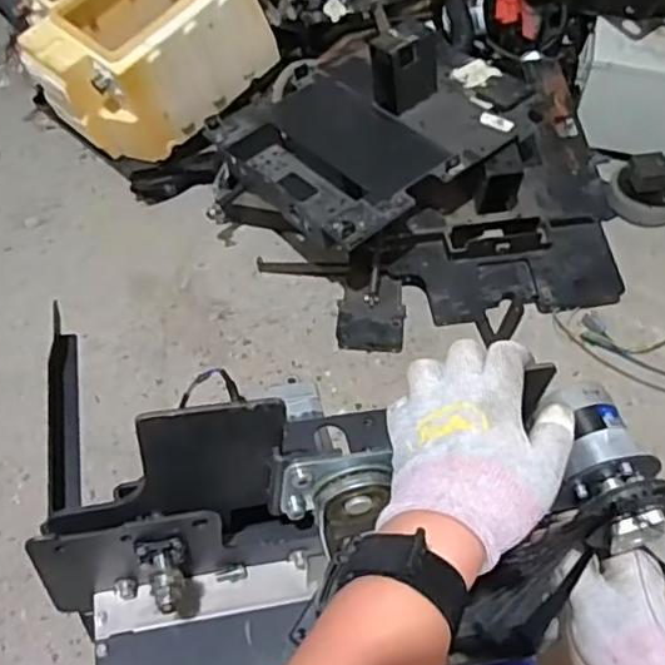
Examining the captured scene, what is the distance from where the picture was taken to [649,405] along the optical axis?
1.128 meters

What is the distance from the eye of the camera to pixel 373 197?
1.138 m

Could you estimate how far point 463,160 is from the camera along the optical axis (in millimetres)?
1157

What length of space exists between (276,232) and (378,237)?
0.738 feet

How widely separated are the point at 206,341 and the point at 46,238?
0.411 metres

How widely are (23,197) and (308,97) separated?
23.60 inches

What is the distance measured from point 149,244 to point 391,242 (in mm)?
452

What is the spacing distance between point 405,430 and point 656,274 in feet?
3.363

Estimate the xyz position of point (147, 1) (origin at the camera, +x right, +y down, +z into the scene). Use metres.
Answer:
(-0.366, -0.650, 1.483)

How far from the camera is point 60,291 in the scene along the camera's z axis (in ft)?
4.195

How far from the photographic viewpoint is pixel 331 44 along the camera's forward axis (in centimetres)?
151.3

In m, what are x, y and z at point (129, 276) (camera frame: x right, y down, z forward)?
(-0.362, -0.095, 1.300)

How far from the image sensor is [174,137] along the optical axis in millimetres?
1441

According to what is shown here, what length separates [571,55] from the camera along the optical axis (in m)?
1.549

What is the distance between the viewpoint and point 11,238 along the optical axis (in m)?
1.365

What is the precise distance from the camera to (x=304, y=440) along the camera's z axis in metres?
0.527

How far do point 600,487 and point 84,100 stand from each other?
47.34 inches

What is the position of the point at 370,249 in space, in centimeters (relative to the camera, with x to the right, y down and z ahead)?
(6.6, -13.5, 122.0)
